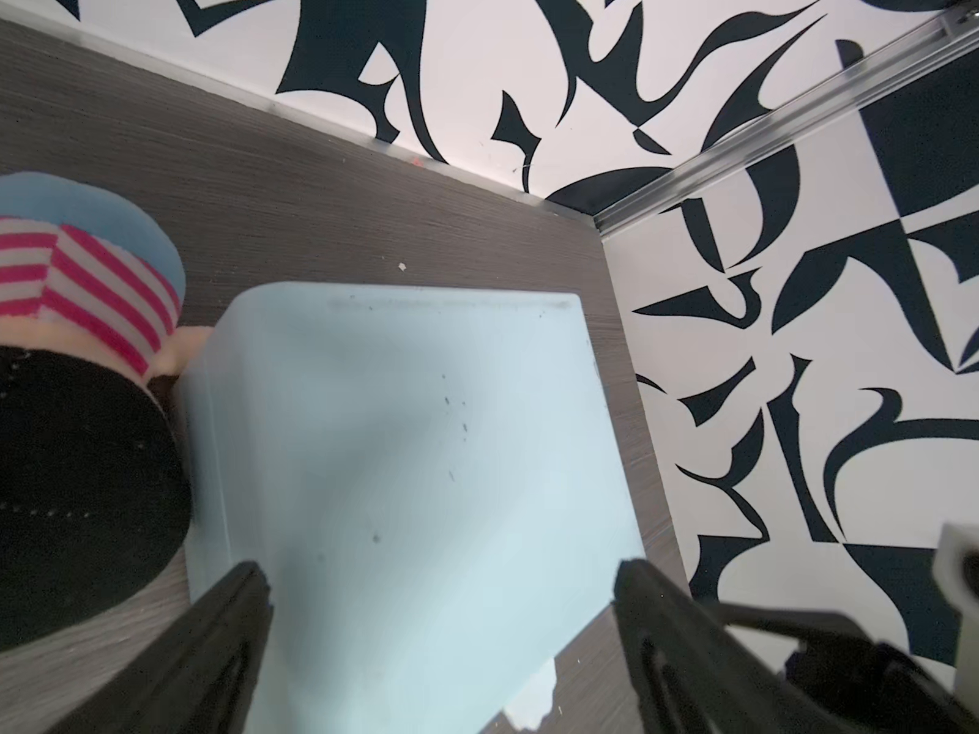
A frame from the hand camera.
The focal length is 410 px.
**Question:** How far to the side of the end effector does the plush doll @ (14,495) lie?
**Answer:** left by 119 millimeters

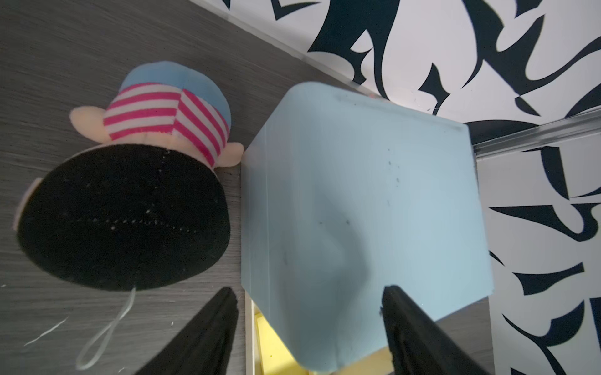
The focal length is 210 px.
**Question:** How far to the side of the end effector does the plush toy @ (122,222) lie?
**Answer:** left by 102 millimeters

